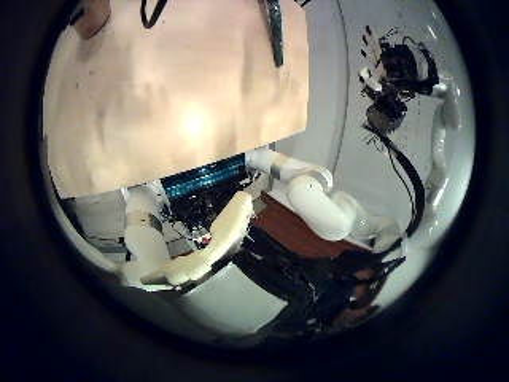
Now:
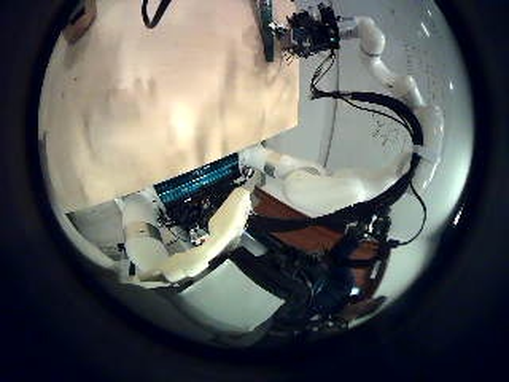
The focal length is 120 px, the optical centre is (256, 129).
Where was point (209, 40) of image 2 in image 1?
[220, 44]
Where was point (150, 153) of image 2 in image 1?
[159, 148]
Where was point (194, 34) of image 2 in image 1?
[207, 37]
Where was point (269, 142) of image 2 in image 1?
[278, 143]
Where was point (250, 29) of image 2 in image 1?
[261, 34]
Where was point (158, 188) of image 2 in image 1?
[164, 182]
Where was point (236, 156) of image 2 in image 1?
[243, 157]
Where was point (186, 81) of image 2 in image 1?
[198, 82]
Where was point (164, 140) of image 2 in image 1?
[174, 137]
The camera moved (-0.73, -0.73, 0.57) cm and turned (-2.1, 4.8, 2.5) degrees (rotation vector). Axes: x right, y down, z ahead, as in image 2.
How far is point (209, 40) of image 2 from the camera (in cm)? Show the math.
In image 1: (220, 44)
Lens distortion: too large to triangulate
Depth by eye ≈ 25.6 cm
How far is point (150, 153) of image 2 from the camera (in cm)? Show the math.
In image 1: (159, 148)
Lens distortion: too large to triangulate
Depth by eye ≈ 21.5 cm
